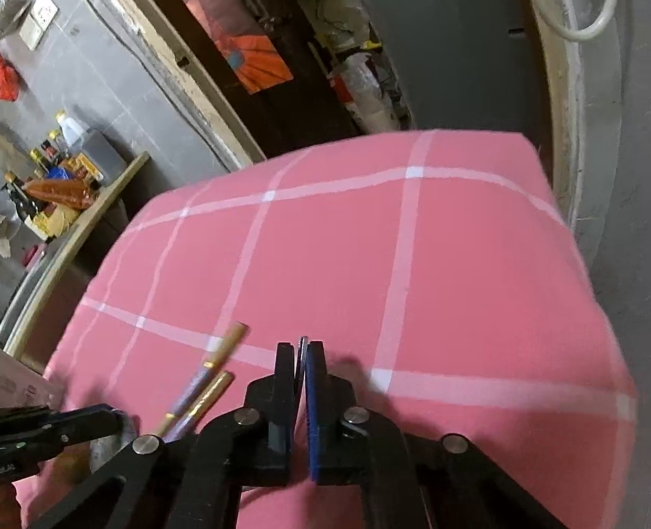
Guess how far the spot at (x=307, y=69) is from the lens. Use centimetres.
It's about 119.7cm away.
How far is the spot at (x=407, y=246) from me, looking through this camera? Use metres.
It's about 0.133m away.
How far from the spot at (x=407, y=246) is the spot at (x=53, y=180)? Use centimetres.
Somewhere around 87.9cm.
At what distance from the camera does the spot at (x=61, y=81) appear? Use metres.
Approximately 0.514m.
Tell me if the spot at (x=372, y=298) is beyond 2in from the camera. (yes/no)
yes
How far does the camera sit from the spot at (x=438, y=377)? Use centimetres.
9.8cm, roughly.
